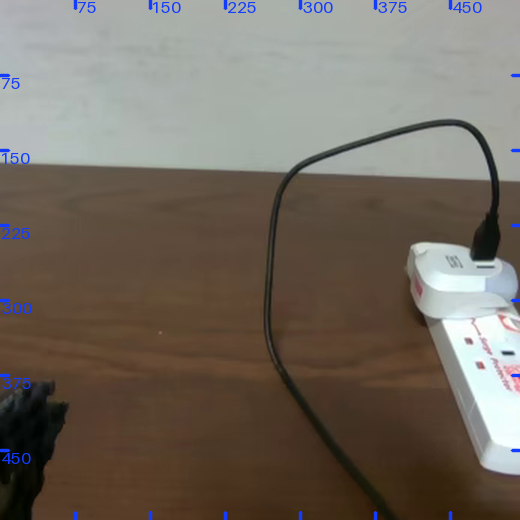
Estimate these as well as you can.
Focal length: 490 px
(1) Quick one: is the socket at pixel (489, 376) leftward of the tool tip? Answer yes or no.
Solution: No.
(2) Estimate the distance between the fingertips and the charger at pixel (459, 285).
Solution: 10.6 inches.
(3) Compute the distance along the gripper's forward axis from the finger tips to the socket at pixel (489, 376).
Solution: 6.6 inches.
